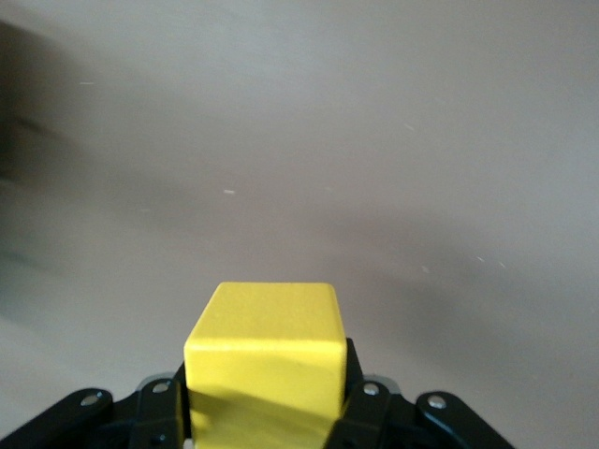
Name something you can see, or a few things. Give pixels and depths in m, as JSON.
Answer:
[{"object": "cube", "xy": [263, 359], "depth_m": 0.113}]

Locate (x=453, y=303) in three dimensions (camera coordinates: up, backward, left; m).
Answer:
(-0.082, -0.379, -0.159)

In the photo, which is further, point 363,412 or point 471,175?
point 471,175

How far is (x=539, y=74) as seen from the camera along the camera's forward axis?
1.029ft

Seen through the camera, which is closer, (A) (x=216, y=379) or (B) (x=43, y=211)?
(A) (x=216, y=379)

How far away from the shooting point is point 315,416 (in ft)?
0.388

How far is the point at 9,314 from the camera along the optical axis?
473mm

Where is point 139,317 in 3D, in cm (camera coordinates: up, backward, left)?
(-11.3, -44.4, 20.0)

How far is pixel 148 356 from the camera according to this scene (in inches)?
18.07

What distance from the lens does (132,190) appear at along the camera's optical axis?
401 mm

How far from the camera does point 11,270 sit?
1.490 ft

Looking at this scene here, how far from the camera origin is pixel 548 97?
31.7cm

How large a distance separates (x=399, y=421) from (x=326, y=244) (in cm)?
28.2

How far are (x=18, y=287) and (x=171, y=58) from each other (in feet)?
1.163

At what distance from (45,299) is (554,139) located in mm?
598

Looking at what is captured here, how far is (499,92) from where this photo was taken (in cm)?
32.2

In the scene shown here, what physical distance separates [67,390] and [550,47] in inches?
26.85
